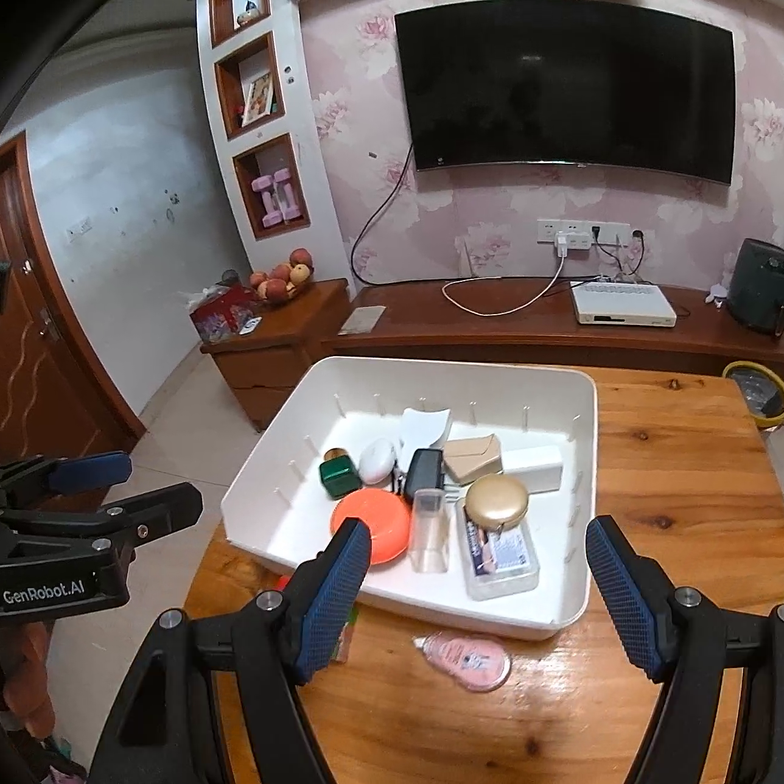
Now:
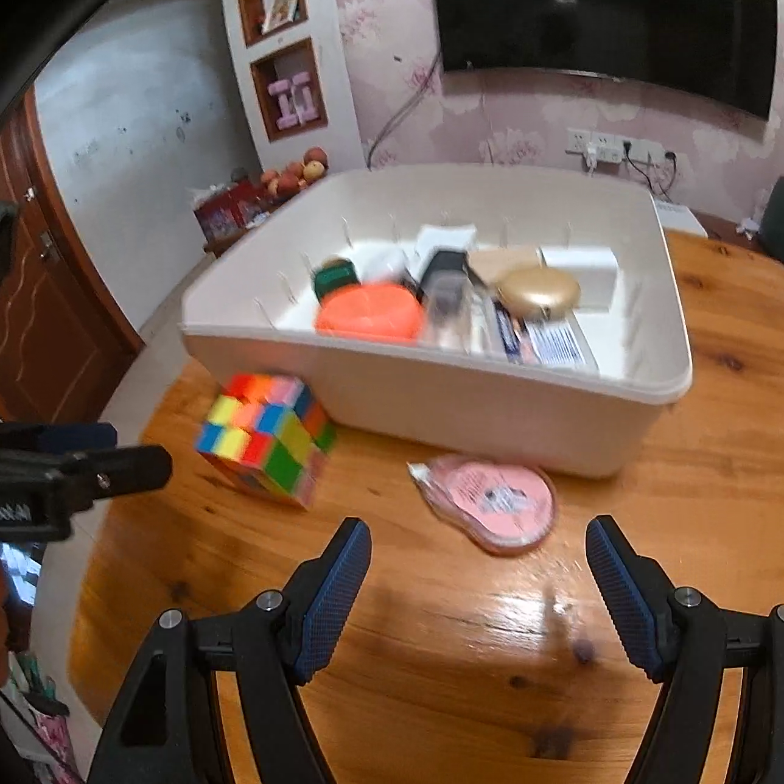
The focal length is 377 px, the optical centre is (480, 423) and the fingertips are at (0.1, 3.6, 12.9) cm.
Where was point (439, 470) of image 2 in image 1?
[433, 641]
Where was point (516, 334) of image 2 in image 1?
[480, 543]
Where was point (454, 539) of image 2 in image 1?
[444, 682]
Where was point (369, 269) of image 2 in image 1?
[363, 461]
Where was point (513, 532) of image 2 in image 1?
[482, 681]
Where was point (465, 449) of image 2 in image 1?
[448, 625]
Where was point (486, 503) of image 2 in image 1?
[463, 664]
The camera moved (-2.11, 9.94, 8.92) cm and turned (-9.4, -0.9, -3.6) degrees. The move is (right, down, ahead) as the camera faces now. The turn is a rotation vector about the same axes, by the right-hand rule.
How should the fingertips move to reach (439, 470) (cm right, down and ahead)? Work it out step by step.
In image 1: (433, 641)
Lens distortion: too large to triangulate
Depth by eye ≈ 19.3 cm
Right of the camera = (x - centre x) · depth / focal length = (439 - 480) · 19.3 / 377 = -2.1 cm
Down from the camera = (y - centre y) · depth / focal length = (470 - 423) · 19.3 / 377 = 2.4 cm
Offset = (right, down, depth) - fingertips = (-2.1, 2.4, 19.3) - (0.1, 3.6, 12.9) = (-2.2, -1.2, 6.4) cm
Between the fingers? no
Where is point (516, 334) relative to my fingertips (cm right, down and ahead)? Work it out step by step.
In image 1: (480, 543)
Lens distortion: small
With the camera's turn undone = (480, 543) rotated by (9.4, 0.9, 3.6) degrees = (480, 478)
Shift in y = 478 - 334 = 144 px
Pixels from centre = 478 - 423 = 55 px
Depth = (focal length · move down - pixels from centre · move ahead) / shift = (377 · 9.94 - 55 · 8.92) / 144 = (3747.38 - 490.6) / 144 = 3256.78 / 144 = 22.6 cm
Right of the camera ≈ 2.2 cm
Down from the camera ≈ -5.5 cm
Offset = (right, down, depth) - fingertips = (2.2, -5.5, 22.6) - (0.1, 3.6, 12.9) = (2.1, -9.1, 9.7) cm
Between the fingers? no
